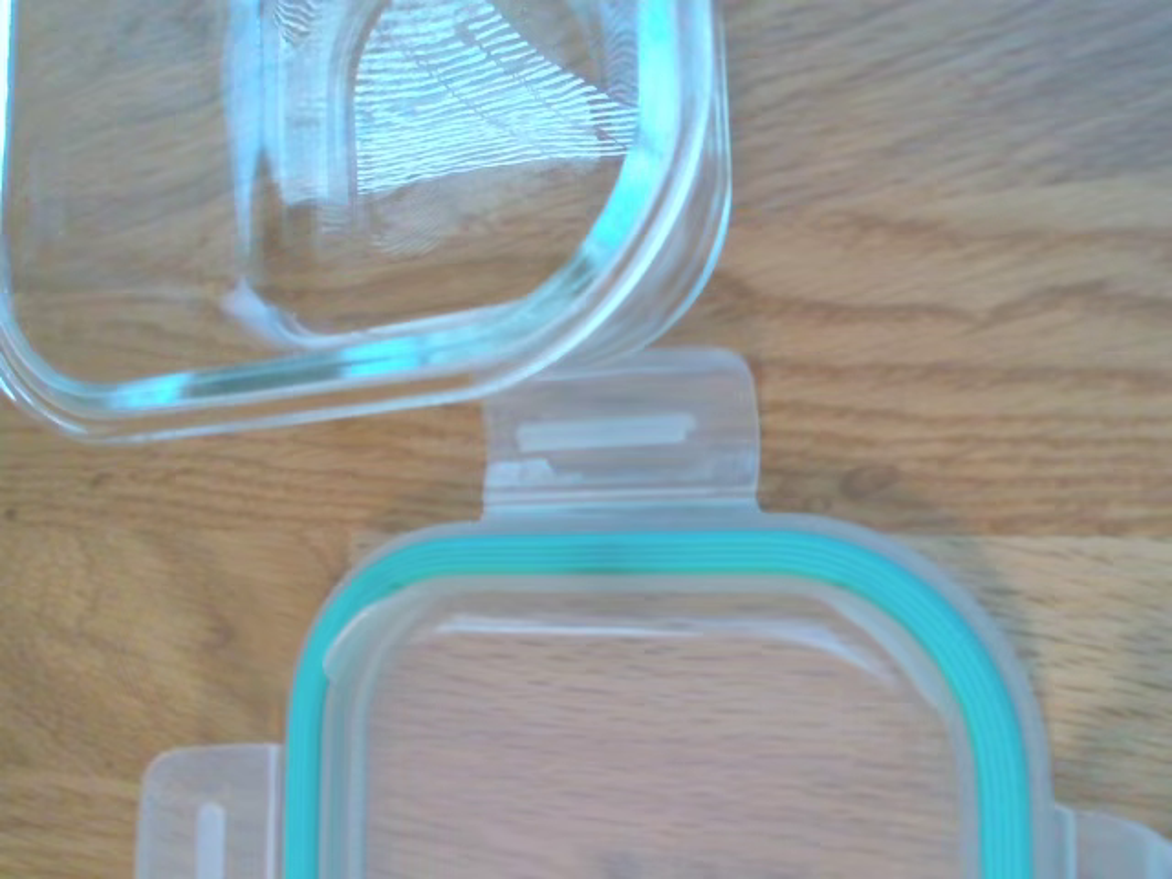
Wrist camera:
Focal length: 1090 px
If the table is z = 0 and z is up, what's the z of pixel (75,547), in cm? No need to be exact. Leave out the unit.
0

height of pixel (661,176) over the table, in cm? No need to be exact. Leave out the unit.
5

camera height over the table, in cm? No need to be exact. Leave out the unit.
17

